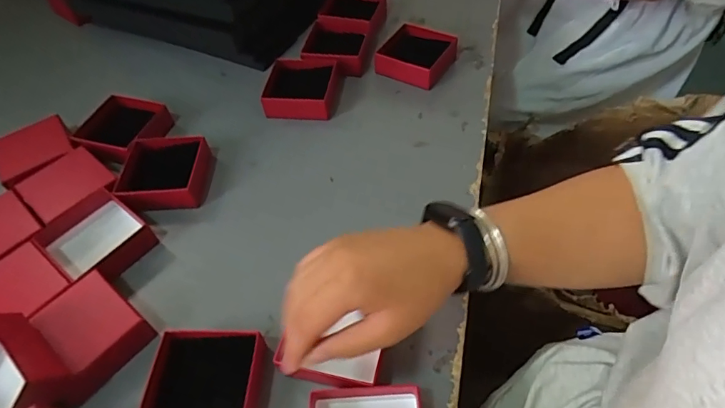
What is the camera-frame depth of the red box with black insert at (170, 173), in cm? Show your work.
Opposite edges: (115, 182), (211, 182)
Physical size across the view ≈ 11.3 cm
Size in the image = 211 − 115 = 96 px
Focal length ≈ 470 px
Depth = focal length × physical size / size in the image = 470 × 11.3 / 96 = 55.3 cm
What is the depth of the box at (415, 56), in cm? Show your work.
Opposite edges: (383, 44), (449, 67)
Physical size across the view ≈ 10.0 cm
Size in the image = √((449 − 383)² + (67 − 44)²) = 70 px
Depth = focal length × physical size / size in the image = 470 × 10.0 / 70 = 67.1 cm
